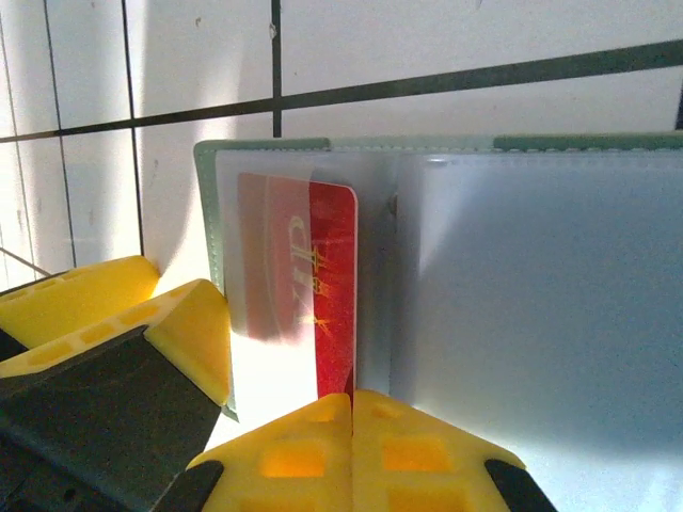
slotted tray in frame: false
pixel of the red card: (333,298)
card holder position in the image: (533,277)
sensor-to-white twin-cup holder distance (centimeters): not in frame
